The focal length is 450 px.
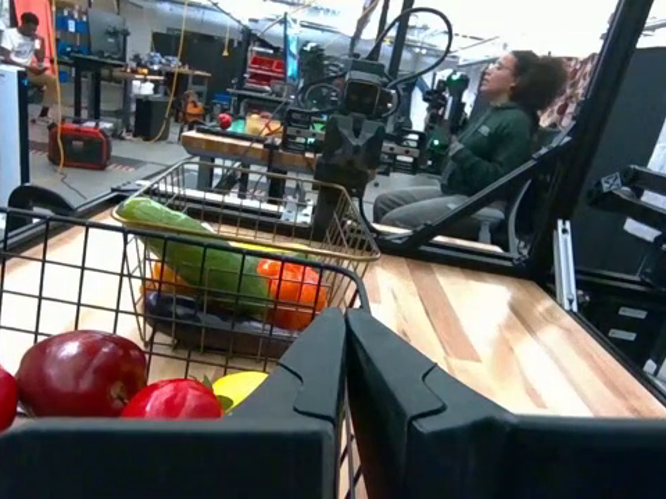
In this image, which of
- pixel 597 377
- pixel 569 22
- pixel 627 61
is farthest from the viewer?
pixel 569 22

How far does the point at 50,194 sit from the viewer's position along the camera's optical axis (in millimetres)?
598

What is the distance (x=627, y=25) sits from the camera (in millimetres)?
648

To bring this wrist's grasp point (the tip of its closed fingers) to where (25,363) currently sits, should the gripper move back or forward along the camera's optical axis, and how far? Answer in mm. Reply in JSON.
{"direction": "forward", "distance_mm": 148}

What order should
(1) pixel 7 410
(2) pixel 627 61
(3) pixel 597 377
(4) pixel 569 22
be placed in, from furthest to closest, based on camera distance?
(4) pixel 569 22
(2) pixel 627 61
(3) pixel 597 377
(1) pixel 7 410

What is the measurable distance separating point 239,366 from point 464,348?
25.7 cm

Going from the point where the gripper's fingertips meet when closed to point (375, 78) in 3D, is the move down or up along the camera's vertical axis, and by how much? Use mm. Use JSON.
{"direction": "up", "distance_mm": 237}

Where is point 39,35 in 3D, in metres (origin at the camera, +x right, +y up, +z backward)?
(-2.483, 1.815, -3.637)

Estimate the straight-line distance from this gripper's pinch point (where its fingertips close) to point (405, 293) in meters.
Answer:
0.520

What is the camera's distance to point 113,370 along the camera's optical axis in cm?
26.8

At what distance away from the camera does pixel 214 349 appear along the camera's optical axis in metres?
0.386

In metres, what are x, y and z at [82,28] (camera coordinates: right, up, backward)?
(-2.319, 2.050, -4.008)

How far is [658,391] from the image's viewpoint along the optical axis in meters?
0.490

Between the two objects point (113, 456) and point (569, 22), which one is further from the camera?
point (569, 22)

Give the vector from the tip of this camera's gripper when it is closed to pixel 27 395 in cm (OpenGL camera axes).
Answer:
(-18.5, -6.7, -14.4)

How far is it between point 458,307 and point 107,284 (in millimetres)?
435

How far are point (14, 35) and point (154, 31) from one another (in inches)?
50.02

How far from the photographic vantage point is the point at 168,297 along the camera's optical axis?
356 millimetres

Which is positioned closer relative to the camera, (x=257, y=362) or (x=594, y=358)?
(x=257, y=362)

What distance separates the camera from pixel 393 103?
60.5cm

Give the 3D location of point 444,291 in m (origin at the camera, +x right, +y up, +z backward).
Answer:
(0.157, -0.060, -0.646)

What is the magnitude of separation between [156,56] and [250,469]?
5171 millimetres

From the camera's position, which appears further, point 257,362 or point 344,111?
point 344,111

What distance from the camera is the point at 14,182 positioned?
102.67 inches

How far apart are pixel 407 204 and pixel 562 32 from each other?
256.0 cm

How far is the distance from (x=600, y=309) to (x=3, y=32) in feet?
14.888

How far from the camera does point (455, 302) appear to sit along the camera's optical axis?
62.1cm
